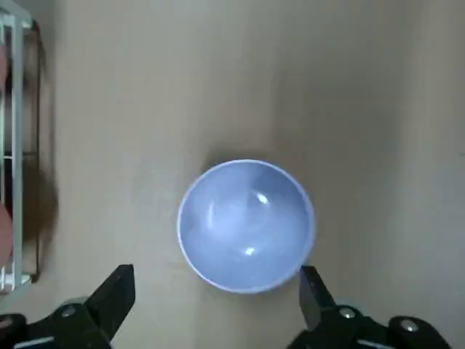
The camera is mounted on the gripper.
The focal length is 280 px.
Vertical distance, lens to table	0.32 metres.
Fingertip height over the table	0.17 metres.
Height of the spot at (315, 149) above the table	0.00 metres.
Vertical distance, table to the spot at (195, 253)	0.04 metres.
